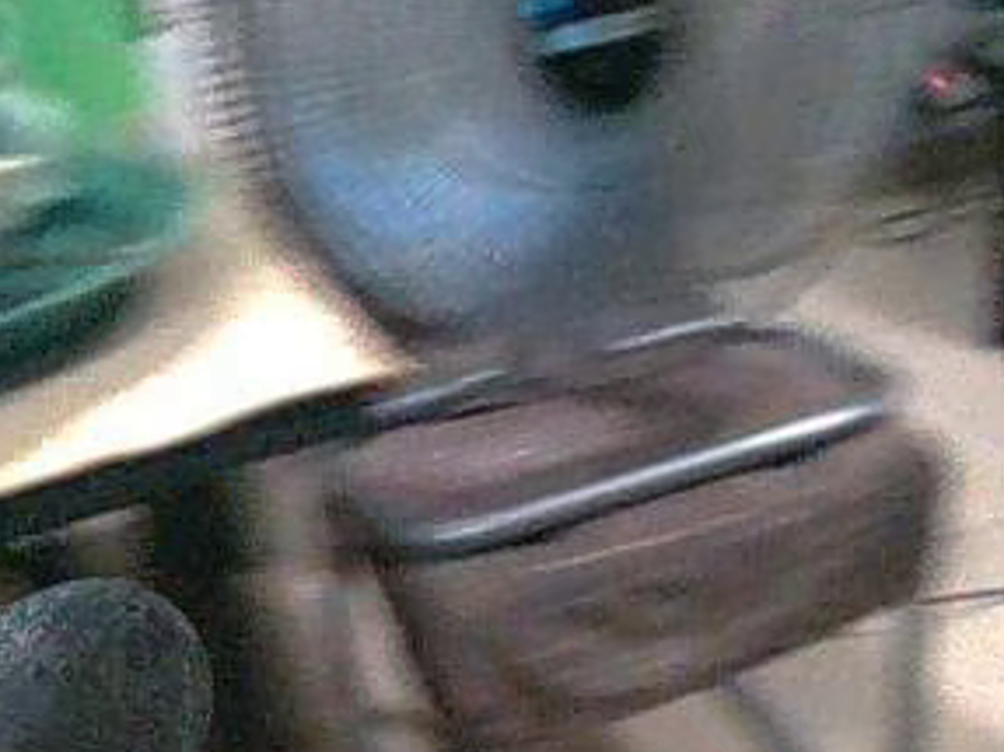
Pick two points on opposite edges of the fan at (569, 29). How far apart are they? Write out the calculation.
Physical size ~ 40.4 cm
Edges: (225, 29), (907, 29)
Size in pixels = 907 - 225 = 682 px
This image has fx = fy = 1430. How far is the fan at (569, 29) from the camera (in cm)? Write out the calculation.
Depth = focal length * physical size / size in pixels = 1430 * 40.4 / 682 = 84.7 cm
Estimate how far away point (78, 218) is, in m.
0.56
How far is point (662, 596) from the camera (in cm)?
85.9
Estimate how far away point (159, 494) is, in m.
0.42
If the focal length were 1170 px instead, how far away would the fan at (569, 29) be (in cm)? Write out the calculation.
Depth = focal length * physical size / size in pixels = 1170 * 40.4 / 682 = 69.3 cm
